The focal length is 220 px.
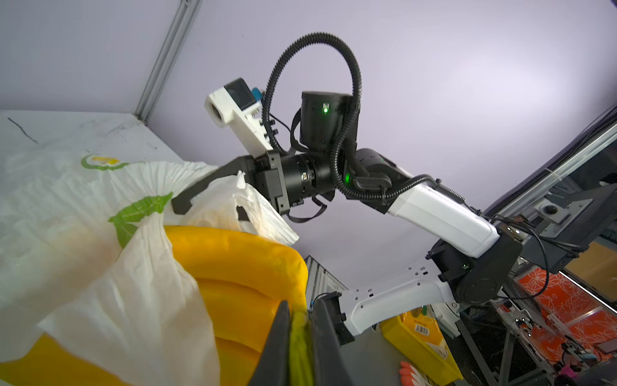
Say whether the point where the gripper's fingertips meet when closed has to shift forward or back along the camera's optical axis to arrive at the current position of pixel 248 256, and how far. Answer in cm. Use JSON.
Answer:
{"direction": "forward", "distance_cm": 3.0}

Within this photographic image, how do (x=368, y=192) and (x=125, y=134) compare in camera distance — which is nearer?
(x=368, y=192)

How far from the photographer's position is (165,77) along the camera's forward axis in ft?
2.240

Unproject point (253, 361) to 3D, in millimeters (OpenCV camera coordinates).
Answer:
(-28, 90, 122)

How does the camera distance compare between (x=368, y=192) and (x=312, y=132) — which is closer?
(x=312, y=132)

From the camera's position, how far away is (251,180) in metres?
0.233

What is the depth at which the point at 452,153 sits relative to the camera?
61.7 cm

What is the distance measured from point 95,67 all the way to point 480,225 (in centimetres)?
85.5

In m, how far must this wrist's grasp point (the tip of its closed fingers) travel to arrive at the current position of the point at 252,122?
0.199

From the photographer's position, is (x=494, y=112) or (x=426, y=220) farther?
(x=494, y=112)

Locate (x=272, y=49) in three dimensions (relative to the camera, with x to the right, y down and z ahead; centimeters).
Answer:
(-8.7, -37.2, 61.4)

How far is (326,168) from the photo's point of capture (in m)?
0.279

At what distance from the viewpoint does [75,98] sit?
533mm

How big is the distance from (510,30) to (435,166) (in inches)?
13.15

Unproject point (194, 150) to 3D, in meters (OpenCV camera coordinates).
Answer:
(-0.371, -0.126, 0.742)

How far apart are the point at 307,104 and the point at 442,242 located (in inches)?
12.76

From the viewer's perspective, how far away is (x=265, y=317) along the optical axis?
4.87 inches

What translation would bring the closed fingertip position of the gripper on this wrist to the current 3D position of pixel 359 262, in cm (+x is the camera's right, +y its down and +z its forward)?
(19.9, 18.6, 66.9)

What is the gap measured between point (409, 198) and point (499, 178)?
52.5 centimetres

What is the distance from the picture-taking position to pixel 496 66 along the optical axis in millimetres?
543

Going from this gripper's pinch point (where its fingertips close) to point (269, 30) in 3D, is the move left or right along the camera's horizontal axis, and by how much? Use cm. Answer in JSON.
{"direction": "left", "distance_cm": 9.2}

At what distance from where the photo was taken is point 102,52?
0.517m

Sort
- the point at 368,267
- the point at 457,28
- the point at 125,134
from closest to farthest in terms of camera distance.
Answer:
1. the point at 457,28
2. the point at 125,134
3. the point at 368,267

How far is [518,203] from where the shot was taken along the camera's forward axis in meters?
0.591

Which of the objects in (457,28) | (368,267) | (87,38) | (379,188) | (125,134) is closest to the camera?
(379,188)

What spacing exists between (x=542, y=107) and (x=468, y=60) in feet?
0.726

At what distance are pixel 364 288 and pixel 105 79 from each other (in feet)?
2.595
